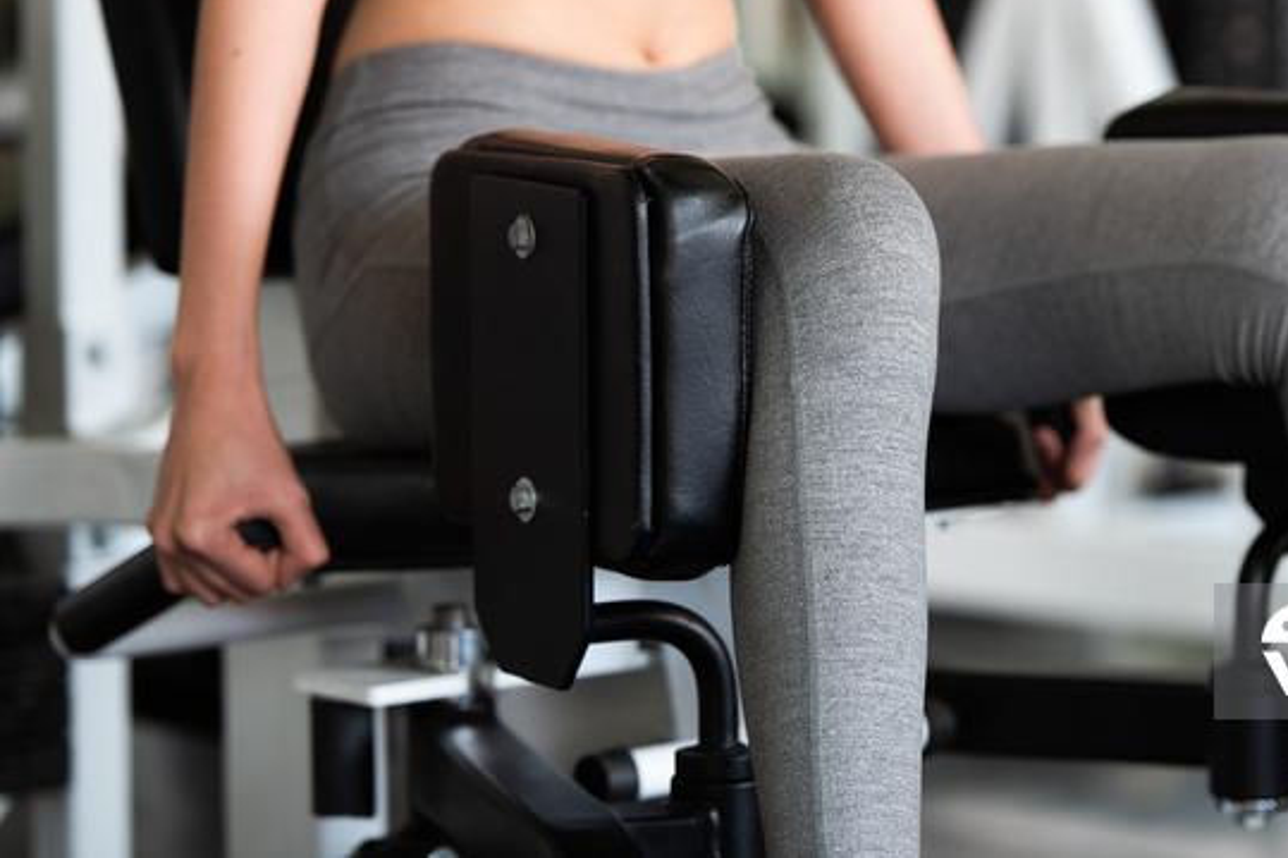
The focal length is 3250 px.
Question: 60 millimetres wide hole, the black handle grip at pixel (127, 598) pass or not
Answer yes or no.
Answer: yes

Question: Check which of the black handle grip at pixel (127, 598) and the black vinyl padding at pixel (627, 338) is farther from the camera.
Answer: That would be the black handle grip.

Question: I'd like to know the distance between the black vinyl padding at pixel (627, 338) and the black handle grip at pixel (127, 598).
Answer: The distance is about 16.3 inches.

